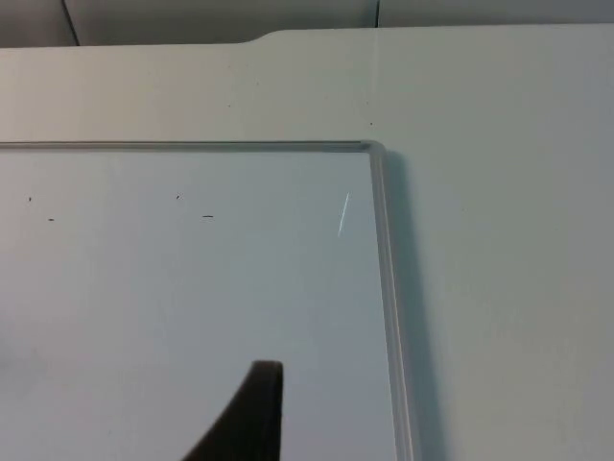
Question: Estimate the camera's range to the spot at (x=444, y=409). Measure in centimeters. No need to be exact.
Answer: approximately 40 cm

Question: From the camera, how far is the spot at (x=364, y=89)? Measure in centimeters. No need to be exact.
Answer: approximately 66 cm

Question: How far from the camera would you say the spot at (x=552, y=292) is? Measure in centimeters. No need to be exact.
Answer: approximately 46 cm

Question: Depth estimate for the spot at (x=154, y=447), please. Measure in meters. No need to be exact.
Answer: approximately 0.38 m

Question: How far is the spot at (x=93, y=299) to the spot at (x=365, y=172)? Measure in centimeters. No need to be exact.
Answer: approximately 27 cm

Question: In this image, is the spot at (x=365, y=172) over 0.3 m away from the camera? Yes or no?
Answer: yes

